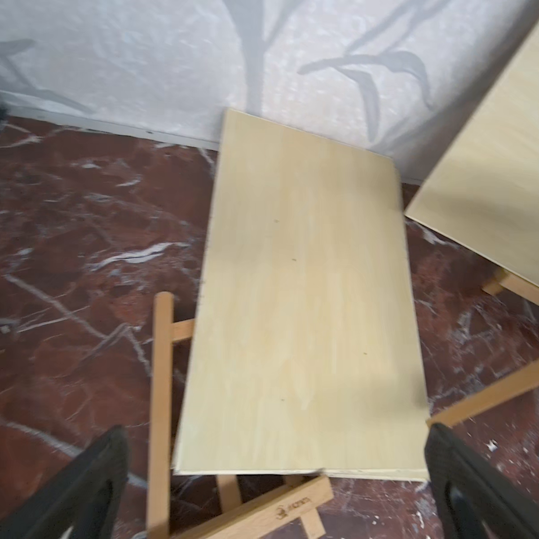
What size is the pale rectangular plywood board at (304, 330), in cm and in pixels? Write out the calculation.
Physical size ~ 44.7 cm
Opposite edges: (301, 472), (309, 133)
Apparent size = sqrt((309 - 301)**2 + (472 - 133)**2) = 339 px
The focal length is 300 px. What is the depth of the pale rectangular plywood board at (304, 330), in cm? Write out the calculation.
Depth = focal length * physical size / apparent size = 300 * 44.7 / 339 = 39.6 cm
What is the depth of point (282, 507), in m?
0.285
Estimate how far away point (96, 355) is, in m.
0.344
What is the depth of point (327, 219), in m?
0.445
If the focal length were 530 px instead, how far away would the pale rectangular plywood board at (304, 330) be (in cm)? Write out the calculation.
Depth = focal length * physical size / apparent size = 530 * 44.7 / 339 = 69.9 cm
